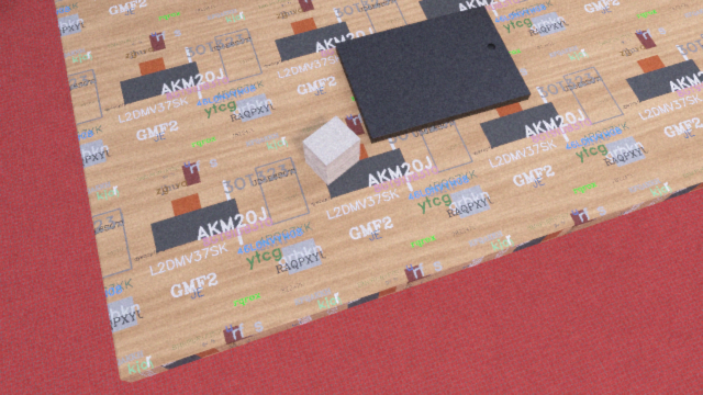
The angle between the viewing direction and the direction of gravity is 23 degrees.
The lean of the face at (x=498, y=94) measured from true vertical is 90 degrees.
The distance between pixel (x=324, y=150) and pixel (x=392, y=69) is 13 cm.
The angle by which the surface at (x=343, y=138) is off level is 0 degrees.
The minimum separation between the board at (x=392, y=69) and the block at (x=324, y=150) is 2 cm.
